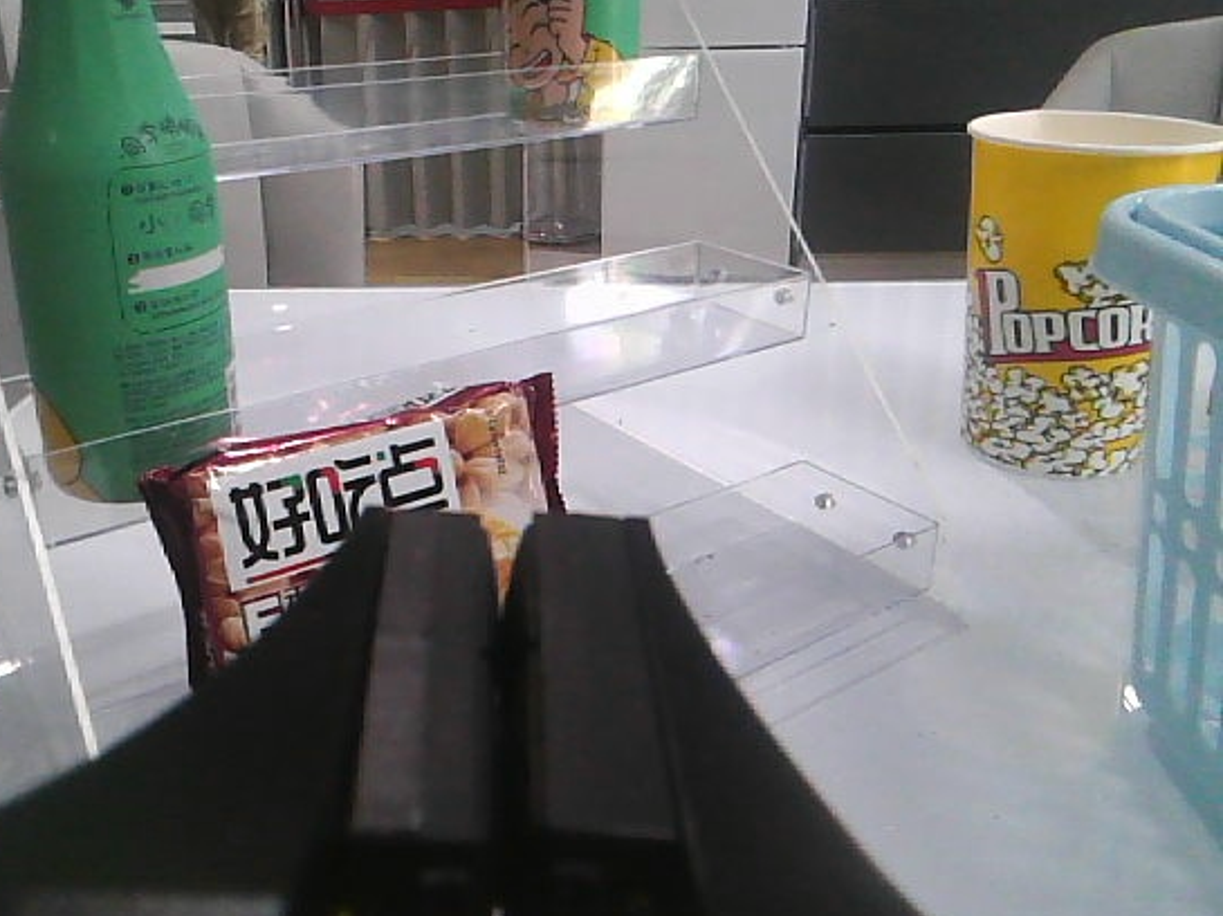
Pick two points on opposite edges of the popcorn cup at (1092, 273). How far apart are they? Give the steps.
Actual size: about 19.5 cm
Edges: (1087, 475), (1096, 113)
Size in pixels = sqrt((1096 - 1087)^2 + (475 - 113)^2) = 362 px
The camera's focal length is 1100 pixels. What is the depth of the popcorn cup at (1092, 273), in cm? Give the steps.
Depth = focal length * actual size / size in pixels = 1100 * 19.5 / 362 = 59.3 cm
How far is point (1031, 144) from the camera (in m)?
0.528
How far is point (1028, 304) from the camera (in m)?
0.559
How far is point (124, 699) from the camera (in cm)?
42.8
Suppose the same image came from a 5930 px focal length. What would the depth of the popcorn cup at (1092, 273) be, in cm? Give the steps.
Depth = focal length * actual size / size in pixels = 5930 * 19.5 / 362 = 319.4 cm
